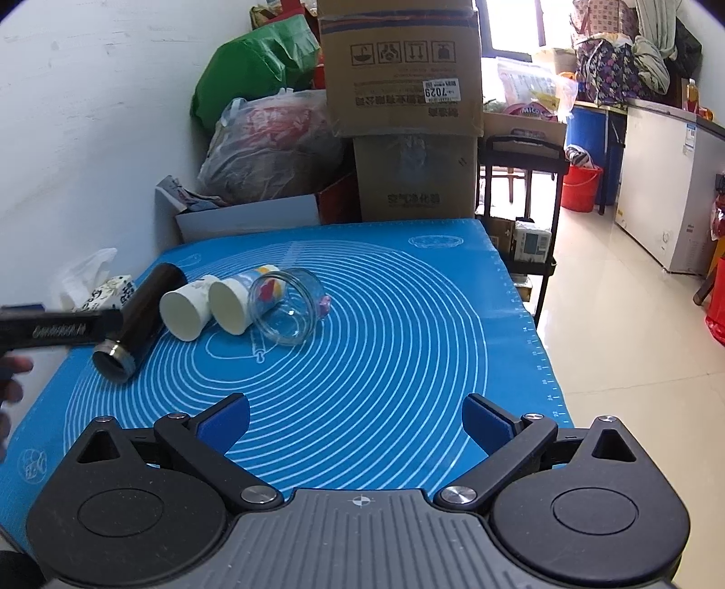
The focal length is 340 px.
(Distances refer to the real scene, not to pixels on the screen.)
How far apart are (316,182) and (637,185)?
190.0 centimetres

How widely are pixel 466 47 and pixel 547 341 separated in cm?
88.1

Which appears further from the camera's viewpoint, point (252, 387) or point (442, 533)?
point (252, 387)

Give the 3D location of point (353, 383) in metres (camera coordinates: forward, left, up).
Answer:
(0.320, 0.009, -0.063)

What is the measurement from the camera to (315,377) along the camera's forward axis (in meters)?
0.333

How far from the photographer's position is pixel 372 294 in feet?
1.443

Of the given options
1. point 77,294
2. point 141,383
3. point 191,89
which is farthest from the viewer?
point 191,89

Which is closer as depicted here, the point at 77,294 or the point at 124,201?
the point at 77,294

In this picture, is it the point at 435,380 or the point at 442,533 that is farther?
the point at 435,380

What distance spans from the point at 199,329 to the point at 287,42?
2.659ft

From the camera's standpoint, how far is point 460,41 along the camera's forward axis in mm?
387

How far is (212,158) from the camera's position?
69.1 cm

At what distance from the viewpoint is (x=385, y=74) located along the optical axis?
448 mm

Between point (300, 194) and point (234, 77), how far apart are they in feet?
1.220

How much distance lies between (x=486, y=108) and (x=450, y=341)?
58.1 cm

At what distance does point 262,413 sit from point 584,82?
8.126ft

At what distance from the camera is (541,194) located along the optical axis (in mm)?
1822

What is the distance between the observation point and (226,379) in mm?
340

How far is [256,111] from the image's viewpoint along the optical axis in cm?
63.1

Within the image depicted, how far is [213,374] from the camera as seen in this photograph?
347 mm

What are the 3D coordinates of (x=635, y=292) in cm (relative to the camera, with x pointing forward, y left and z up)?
(111.5, -117.2, 10.8)

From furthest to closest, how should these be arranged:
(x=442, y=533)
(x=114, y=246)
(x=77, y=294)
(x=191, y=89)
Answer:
(x=191, y=89) > (x=114, y=246) > (x=77, y=294) > (x=442, y=533)

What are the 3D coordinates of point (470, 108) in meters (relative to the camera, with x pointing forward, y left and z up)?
(0.460, -0.176, 0.342)
